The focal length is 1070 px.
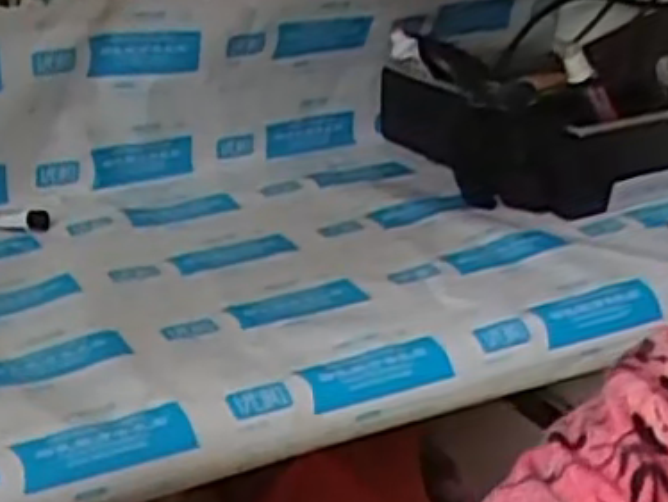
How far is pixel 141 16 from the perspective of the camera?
914mm

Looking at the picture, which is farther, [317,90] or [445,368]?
[317,90]

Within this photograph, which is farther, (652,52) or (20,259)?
(652,52)

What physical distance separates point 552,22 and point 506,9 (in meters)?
0.054

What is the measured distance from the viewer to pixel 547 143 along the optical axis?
0.871 meters

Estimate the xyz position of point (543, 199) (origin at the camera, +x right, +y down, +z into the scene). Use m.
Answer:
(0.168, -0.041, 0.894)

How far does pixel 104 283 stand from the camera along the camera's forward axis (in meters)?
0.779

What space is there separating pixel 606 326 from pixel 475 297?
88mm

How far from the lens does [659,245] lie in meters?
0.845

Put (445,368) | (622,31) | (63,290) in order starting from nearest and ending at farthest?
(445,368) < (63,290) < (622,31)

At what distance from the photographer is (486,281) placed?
79.6 centimetres

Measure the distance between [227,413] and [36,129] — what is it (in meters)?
0.399

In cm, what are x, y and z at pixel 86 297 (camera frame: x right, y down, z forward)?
(-17.6, 3.3, 74.7)

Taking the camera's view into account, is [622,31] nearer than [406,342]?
No

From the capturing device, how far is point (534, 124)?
33.95 inches

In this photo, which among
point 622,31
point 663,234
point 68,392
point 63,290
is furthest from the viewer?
point 622,31

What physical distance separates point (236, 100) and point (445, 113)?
0.647 feet

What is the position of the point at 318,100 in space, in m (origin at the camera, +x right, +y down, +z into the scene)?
(-0.016, -0.147, 1.058)

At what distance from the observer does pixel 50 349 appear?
0.676m

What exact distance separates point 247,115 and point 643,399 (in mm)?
764

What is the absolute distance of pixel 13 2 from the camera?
0.854 meters

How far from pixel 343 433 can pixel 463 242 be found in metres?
0.250

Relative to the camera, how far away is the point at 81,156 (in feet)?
3.072
